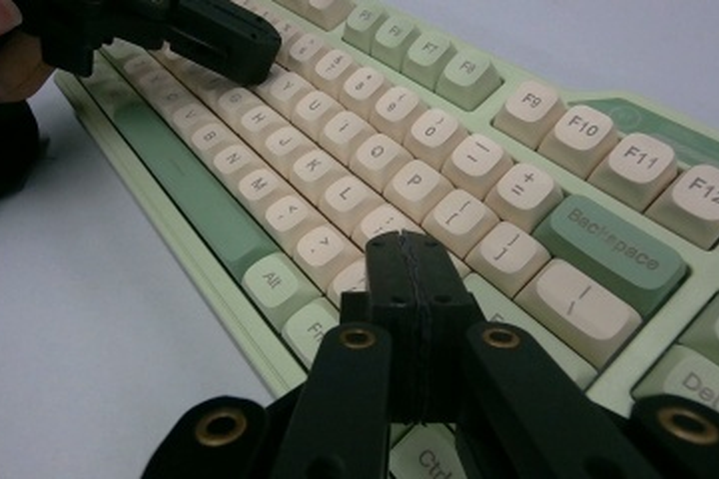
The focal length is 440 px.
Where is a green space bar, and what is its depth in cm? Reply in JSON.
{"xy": [238, 242], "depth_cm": 14.8}
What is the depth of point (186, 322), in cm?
16.8
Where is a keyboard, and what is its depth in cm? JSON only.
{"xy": [602, 212], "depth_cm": 12.1}
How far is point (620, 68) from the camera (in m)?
0.195
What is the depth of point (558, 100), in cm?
14.0
